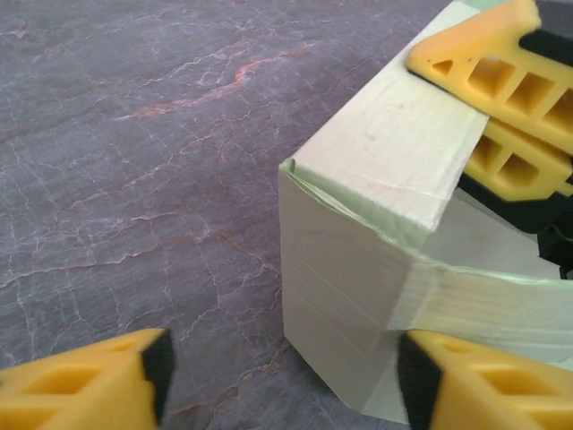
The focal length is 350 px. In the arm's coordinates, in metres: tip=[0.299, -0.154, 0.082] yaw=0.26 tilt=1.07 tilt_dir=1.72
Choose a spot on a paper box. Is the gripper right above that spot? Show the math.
Paper box: at (358, 269)
Going straight down, the gripper lands at: (256, 390)
Gap right in the picture: about 0.015 m
Gap up in the picture: about 0.014 m
Picture right, in the arm's axes = (cos(yaw), sin(yaw)) = (cos(0.26), sin(0.26)) = (0.966, 0.257)
Picture up, in the arm's axes = (-sin(yaw), cos(yaw)) = (-0.257, 0.966)
Move = gap right * picture right + gap up * picture up = 0.015 * (0.966, 0.257) + 0.014 * (-0.257, 0.966) = (0.011, 0.017) m
New position = tip + move = (0.299, -0.154) + (0.011, 0.017) = (0.310, -0.137) m
Distance to move = sqrt(0.011^2 + 0.017^2) = 0.02025 m
Lined up (within 0.02 m)? 0.02025 >= 0.02, so no
